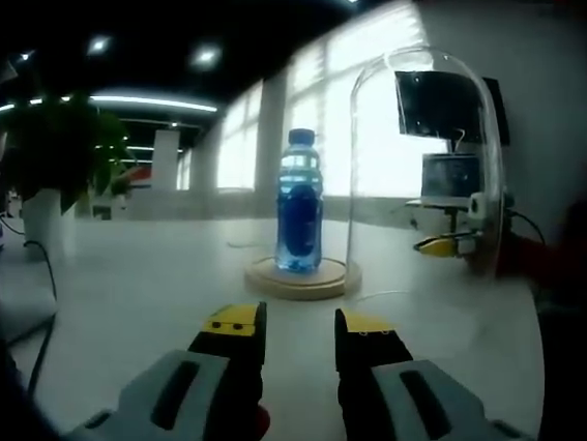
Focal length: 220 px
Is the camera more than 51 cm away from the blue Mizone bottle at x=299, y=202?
Nope.

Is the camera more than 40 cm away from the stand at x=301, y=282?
Nope.

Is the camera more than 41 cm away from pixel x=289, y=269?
Nope.

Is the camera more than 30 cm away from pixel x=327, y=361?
Nope.

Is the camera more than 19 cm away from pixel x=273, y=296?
Yep.

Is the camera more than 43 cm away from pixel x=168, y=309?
Nope.

